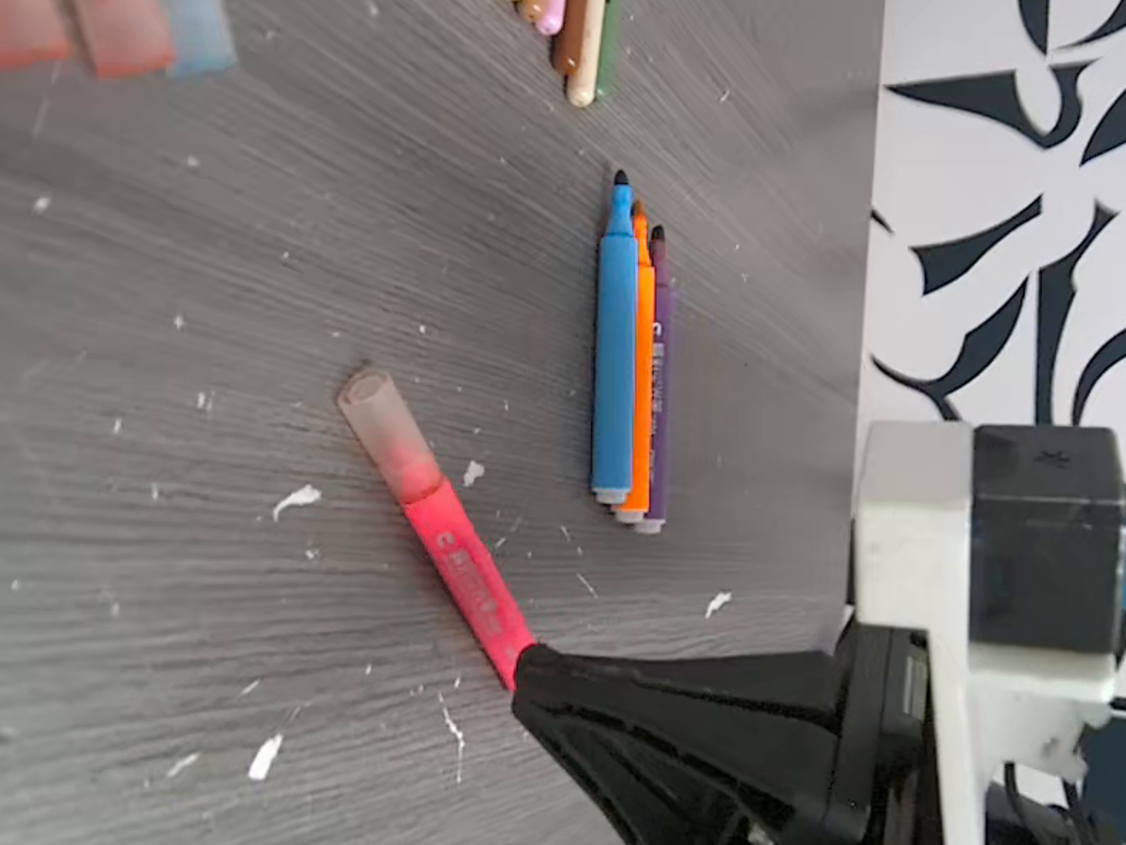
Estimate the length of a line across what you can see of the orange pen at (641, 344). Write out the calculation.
Actual span ≈ 12.0 cm
Opposite edges: (632, 522), (648, 224)
Span in pixels = √((648 − 632)² + (522 − 224)²) = 298 px
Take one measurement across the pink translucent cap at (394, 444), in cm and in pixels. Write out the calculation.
Actual span ≈ 3.8 cm
Opposite edges: (356, 375), (423, 496)
Span in pixels = √((423 − 356)² + (496 − 375)²) = 138 px
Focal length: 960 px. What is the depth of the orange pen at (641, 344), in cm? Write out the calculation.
Depth = focal length × actual span ÷ span in pixels = 960 × 12.0 ÷ 298 = 38.7 cm
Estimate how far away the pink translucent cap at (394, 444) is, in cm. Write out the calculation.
Depth = focal length × actual span ÷ span in pixels = 960 × 3.8 ÷ 138 = 26.4 cm
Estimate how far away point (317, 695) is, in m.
0.256
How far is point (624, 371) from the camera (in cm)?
38.1
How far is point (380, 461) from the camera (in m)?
0.266
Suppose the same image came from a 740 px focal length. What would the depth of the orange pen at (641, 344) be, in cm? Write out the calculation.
Depth = focal length × actual span ÷ span in pixels = 740 × 12.0 ÷ 298 = 29.8 cm
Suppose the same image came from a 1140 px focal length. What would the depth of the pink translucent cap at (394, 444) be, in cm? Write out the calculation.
Depth = focal length × actual span ÷ span in pixels = 1140 × 3.8 ÷ 138 = 31.4 cm
